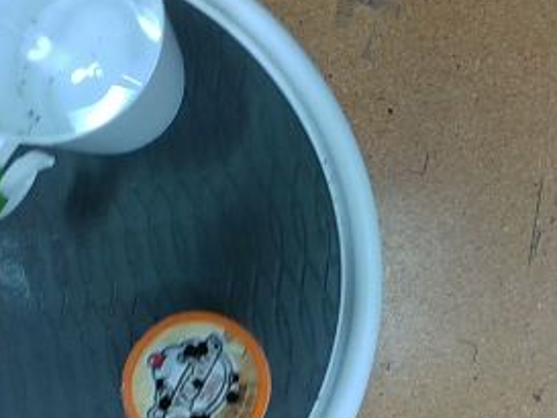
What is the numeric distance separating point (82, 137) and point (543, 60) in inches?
14.84

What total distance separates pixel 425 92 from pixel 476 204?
0.288 feet

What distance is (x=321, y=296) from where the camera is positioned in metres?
0.26

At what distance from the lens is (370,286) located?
251 millimetres

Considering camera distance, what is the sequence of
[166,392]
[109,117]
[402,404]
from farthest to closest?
[402,404]
[166,392]
[109,117]

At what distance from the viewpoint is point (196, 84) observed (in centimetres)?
26.3

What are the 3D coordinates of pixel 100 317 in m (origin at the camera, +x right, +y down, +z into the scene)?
(-0.073, 0.045, 0.259)

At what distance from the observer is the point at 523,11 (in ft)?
1.49

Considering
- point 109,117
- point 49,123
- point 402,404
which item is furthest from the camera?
point 402,404

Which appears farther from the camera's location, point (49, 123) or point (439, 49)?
point (439, 49)

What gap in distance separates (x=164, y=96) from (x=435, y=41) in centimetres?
27.9

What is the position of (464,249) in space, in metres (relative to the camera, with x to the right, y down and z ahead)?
(0.132, 0.029, 0.444)

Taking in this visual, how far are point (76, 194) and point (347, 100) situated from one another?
0.24 meters

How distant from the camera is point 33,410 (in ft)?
0.84

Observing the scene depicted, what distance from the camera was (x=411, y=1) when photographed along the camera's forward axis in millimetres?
450

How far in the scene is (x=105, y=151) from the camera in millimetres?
251

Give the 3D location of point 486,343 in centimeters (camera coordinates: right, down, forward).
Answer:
(14.7, 9.5, 44.1)

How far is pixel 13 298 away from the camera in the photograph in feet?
0.85

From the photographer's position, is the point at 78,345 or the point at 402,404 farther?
the point at 402,404

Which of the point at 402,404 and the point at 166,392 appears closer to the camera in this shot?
the point at 166,392

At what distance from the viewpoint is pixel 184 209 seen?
26.2 cm

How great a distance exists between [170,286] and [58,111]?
0.272 ft

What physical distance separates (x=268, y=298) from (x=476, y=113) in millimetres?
261
